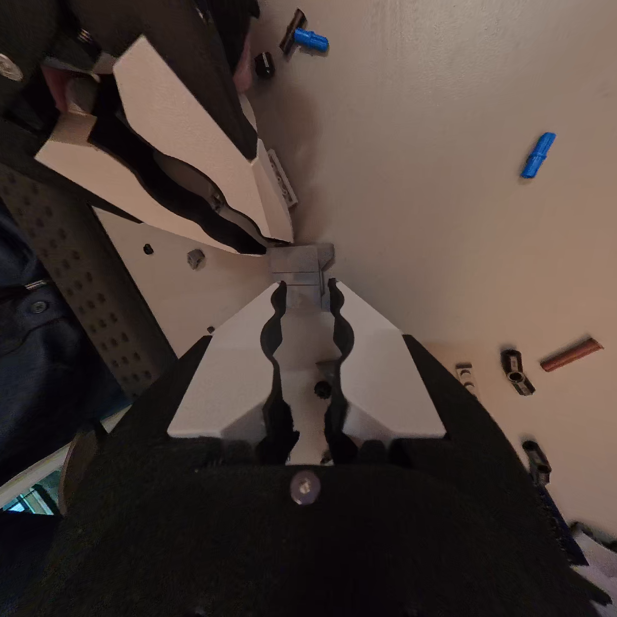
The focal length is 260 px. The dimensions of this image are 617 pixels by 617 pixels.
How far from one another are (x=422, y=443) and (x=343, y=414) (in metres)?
0.021

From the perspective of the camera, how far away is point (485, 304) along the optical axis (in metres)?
0.133

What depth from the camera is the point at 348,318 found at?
10.2 centimetres

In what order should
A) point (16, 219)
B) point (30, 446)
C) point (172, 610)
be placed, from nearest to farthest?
point (172, 610) → point (16, 219) → point (30, 446)

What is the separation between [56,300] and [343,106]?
343 mm

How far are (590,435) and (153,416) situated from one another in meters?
0.200

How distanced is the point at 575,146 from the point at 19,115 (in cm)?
19.3

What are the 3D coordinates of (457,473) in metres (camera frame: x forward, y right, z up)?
(0.056, 0.032, -0.035)

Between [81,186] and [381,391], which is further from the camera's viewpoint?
[81,186]

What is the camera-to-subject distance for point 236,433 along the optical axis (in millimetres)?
64

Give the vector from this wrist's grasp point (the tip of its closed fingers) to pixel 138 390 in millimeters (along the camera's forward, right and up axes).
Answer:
(129, -185, -104)

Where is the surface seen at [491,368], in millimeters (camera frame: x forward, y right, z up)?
(142, 101, -33)

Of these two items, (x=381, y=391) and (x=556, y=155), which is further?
(x=556, y=155)

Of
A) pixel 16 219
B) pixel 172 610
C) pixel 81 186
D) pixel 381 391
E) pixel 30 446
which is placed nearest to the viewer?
pixel 172 610

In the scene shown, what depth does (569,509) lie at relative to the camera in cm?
15.1

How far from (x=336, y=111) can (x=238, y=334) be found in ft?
0.399

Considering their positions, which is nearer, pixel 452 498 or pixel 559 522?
pixel 452 498

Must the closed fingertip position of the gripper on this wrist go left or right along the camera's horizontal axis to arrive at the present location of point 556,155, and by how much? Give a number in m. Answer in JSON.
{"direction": "right", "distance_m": 0.099}

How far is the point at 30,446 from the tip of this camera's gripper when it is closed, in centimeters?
36.8

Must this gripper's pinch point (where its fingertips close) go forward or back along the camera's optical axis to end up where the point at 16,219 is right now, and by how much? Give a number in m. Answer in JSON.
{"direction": "forward", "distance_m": 0.106}

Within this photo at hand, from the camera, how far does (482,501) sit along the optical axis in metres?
0.051

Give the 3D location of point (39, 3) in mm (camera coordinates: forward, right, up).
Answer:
(56, -58, 66)

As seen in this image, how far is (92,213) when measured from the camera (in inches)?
9.37

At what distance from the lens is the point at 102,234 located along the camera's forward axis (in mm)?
238

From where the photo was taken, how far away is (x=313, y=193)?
0.492ft

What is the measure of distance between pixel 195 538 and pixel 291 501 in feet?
0.055

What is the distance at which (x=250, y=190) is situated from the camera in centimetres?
10.8
